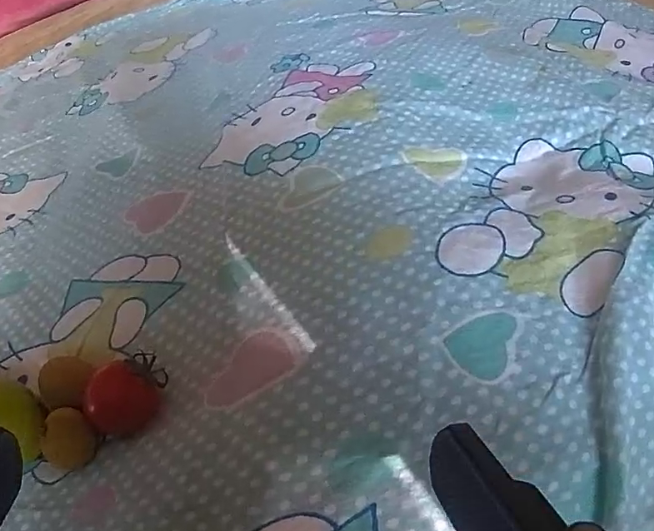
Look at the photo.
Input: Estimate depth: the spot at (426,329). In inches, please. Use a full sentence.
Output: The estimated depth of the spot at (426,329) from the camera is 6.8 in.
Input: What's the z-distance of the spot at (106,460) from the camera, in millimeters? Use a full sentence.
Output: The distance from the camera to the spot at (106,460) is 165 mm.
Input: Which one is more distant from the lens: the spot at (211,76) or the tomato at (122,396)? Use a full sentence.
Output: Comparing the tomato at (122,396) and the spot at (211,76), the more distant object is the spot at (211,76).
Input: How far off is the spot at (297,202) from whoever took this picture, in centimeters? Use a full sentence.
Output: Along the camera's viewing axis, the spot at (297,202) is 23.2 cm out.
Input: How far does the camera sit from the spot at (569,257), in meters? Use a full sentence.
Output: The spot at (569,257) appears at a camera distance of 0.188 m.
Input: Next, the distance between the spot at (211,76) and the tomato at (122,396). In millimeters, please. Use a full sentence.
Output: In the real scene, the spot at (211,76) and the tomato at (122,396) are separated by 248 mm, point to point.
